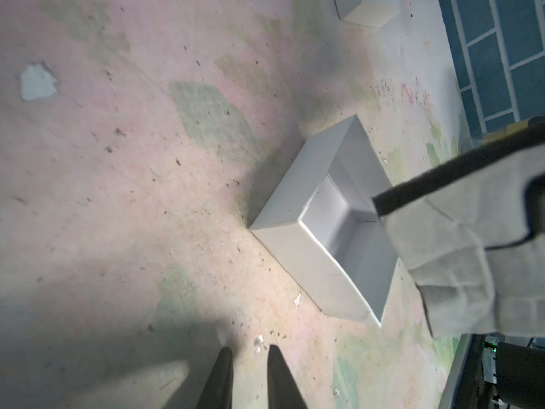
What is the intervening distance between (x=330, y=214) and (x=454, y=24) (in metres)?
0.507

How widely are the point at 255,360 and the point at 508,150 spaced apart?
0.112 meters

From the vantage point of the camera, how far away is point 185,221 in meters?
0.091

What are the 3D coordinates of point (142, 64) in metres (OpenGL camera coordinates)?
(-0.052, 0.051, -0.089)

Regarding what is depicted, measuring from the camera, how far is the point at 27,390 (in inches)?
2.14

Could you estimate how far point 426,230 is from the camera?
0.079m

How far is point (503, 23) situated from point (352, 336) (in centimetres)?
53.6

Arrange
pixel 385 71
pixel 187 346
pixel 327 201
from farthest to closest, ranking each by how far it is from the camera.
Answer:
pixel 385 71 > pixel 327 201 > pixel 187 346

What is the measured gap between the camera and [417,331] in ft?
0.703

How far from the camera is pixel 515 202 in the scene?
0.073 m

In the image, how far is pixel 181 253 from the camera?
8.8cm

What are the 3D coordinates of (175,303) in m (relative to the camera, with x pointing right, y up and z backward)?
(-0.037, -0.036, -0.083)

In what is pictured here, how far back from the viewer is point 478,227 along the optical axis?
0.078 metres

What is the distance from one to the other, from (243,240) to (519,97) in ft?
1.845

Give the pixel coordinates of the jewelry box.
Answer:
[298,177]

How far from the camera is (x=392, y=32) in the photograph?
0.867 feet

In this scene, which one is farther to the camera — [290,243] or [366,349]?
[366,349]

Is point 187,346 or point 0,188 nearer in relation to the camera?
point 0,188
